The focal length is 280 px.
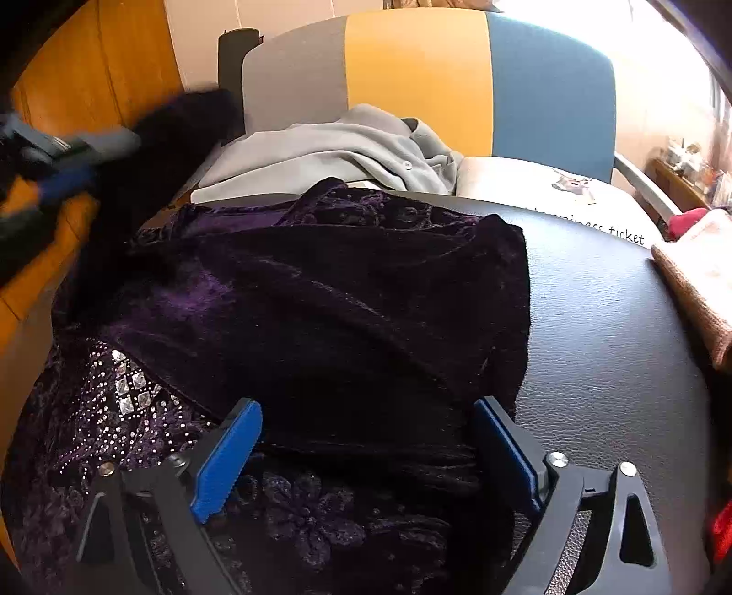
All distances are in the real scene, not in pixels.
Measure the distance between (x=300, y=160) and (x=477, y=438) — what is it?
1.840 ft

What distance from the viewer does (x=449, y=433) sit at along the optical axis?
0.101m

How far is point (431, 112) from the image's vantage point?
1.797 ft

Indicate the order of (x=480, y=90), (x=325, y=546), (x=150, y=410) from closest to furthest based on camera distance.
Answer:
1. (x=325, y=546)
2. (x=150, y=410)
3. (x=480, y=90)

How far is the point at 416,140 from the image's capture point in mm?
519

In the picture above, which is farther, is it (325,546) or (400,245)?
(400,245)

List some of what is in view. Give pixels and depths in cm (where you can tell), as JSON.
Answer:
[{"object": "dark purple velvet garment", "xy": [348, 293], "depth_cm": 13.8}, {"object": "grey garment", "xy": [339, 151], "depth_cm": 47.8}, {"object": "pink towel", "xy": [696, 275]}]

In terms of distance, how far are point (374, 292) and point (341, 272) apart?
0.022m

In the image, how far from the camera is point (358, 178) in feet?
1.618

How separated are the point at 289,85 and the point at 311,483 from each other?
2.984 feet

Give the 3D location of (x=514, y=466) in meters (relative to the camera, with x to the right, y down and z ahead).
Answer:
(0.044, 0.043, 0.067)

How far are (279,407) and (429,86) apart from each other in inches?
29.52

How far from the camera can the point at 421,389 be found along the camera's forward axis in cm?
10.9

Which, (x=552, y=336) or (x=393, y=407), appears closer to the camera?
(x=393, y=407)

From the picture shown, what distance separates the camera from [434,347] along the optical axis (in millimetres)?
119

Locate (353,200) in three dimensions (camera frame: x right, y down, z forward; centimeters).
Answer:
(-0.8, -8.9, 19.5)

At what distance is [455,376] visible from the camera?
0.364ft

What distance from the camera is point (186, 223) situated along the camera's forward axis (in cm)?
24.0
